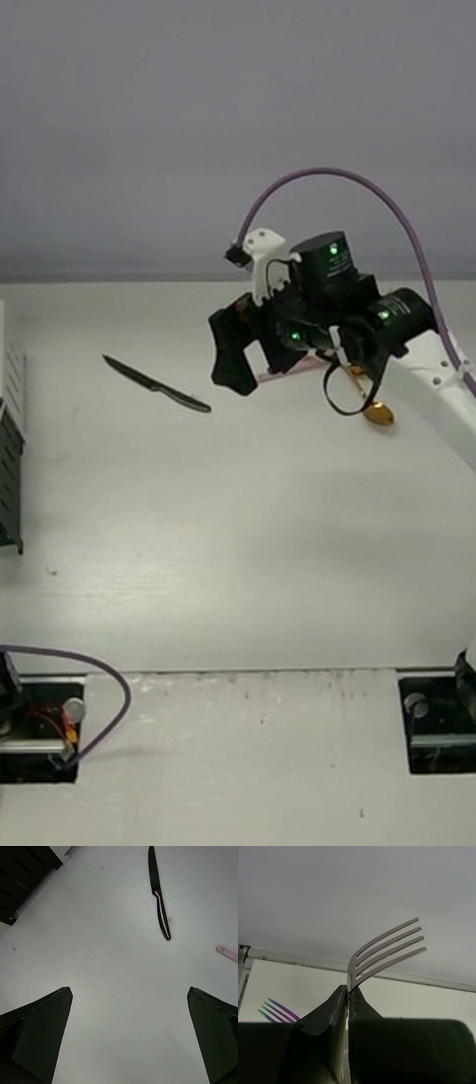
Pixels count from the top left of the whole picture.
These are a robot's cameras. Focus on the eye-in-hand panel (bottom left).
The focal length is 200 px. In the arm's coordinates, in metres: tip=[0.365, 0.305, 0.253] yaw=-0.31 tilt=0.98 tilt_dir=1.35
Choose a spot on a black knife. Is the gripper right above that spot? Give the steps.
Black knife: at (158, 895)
Where the gripper would land: (147, 988)
Gap right in the image ~ 0.027 m
Gap up in the image ~ 0.187 m
Image right, in the arm's axes = (cos(yaw), sin(yaw)) = (cos(-0.31), sin(-0.31)) = (0.952, -0.305)
Image up, in the arm's axes = (-sin(yaw), cos(yaw)) = (0.305, 0.952)
Move = gap right * image right + gap up * image up = 0.027 * (0.952, -0.305) + 0.187 * (0.305, 0.952) = (0.083, 0.170) m
New position = tip + move = (0.365, 0.305) + (0.083, 0.170) = (0.448, 0.475) m
Distance to move = sqrt(0.083**2 + 0.170**2) = 0.189 m
Lined up (within 0.02 m)? 0.189 >= 0.02, so no
